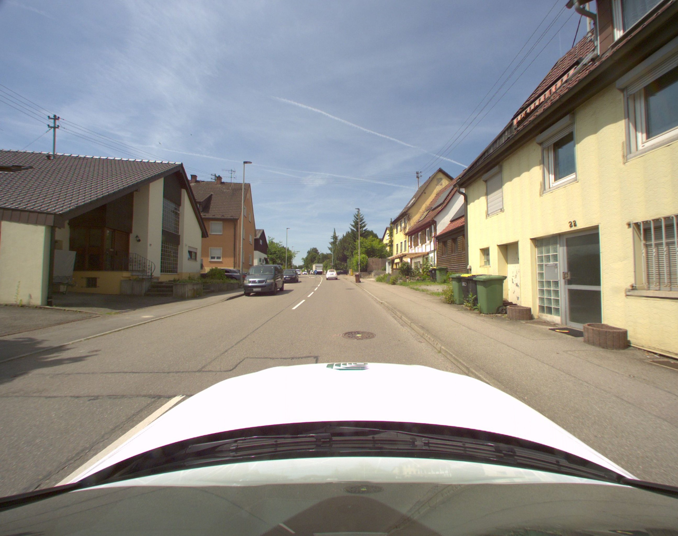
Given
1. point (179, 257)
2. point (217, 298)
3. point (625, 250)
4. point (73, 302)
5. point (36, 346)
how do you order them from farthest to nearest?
point (179, 257)
point (217, 298)
point (73, 302)
point (36, 346)
point (625, 250)

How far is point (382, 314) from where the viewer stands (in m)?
8.29

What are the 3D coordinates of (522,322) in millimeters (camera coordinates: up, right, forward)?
(-1295, 4170, 5926)

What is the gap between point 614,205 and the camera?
14.5 ft

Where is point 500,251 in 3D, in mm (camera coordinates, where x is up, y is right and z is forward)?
(445, 4775, 7738)

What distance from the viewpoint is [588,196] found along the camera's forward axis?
4.86 metres

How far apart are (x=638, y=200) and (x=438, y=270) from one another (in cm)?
1328

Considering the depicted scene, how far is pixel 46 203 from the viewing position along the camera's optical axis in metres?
9.22

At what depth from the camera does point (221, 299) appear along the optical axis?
44.0 feet

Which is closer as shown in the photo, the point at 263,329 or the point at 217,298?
the point at 263,329

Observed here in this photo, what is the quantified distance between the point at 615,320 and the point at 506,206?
3.95 meters

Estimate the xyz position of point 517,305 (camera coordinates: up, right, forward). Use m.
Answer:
(-0.99, 4.48, 6.53)

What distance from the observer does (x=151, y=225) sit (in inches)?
571

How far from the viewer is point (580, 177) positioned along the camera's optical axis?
5026 millimetres

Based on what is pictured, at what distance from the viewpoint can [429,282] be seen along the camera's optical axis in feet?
59.8

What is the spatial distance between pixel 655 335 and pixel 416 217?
950 inches

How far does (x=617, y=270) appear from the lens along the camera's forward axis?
4368 mm

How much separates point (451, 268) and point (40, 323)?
59.4 ft

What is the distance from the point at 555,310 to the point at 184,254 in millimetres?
20581

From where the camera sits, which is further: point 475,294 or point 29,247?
point 29,247

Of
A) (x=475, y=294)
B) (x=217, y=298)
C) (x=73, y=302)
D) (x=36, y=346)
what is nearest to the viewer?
(x=36, y=346)

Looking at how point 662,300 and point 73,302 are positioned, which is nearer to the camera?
point 662,300

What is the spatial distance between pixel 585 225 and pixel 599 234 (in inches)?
14.7
